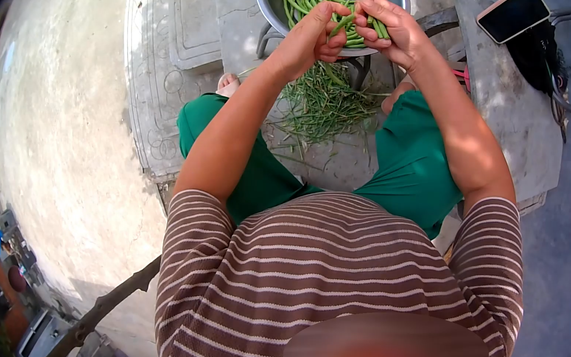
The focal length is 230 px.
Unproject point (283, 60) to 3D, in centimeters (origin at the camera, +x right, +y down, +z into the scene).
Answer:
(-0.5, -14.6, 25.4)

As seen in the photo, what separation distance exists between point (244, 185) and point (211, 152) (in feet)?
0.388

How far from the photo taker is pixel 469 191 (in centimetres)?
25.7

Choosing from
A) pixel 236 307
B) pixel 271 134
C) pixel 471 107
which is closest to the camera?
pixel 236 307

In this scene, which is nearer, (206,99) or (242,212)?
(206,99)

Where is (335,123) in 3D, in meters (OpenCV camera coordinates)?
(0.183, -0.206, 0.812)

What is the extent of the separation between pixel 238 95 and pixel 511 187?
0.410 metres

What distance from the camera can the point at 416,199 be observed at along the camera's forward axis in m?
0.374

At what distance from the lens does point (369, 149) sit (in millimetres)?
842

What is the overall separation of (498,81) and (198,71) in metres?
1.158

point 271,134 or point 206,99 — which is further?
point 271,134

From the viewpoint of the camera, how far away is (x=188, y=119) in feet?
1.111

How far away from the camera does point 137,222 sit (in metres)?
1.650

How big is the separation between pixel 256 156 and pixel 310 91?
0.476 m

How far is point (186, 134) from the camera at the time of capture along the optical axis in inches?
13.46

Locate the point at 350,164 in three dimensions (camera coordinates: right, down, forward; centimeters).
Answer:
(25.3, -5.6, 86.1)

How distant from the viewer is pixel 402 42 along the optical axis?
0.228m

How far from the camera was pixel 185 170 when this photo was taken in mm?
304

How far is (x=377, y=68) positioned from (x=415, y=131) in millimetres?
495

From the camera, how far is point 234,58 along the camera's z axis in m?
0.753

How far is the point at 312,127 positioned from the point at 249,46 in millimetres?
395

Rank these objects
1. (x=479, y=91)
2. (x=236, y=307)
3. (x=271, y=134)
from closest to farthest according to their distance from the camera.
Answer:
(x=236, y=307) → (x=479, y=91) → (x=271, y=134)
